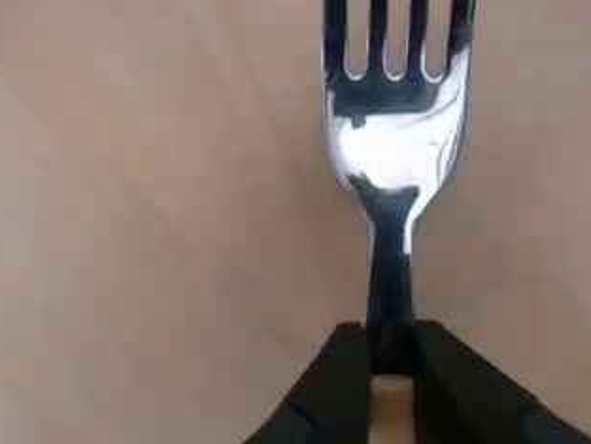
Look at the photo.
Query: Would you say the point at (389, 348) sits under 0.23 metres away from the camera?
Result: yes
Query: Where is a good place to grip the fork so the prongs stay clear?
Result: By its handle or neck.
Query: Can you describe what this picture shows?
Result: A shiny metal fork is seen from above against a plain tan surface, with the dark fingers of a gripper at the bottom edge.
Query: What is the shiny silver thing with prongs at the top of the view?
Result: It is a metal fork.
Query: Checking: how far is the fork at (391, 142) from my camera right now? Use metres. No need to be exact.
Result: 0.11
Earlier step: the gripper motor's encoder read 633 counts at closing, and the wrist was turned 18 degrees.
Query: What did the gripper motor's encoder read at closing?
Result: 633 counts
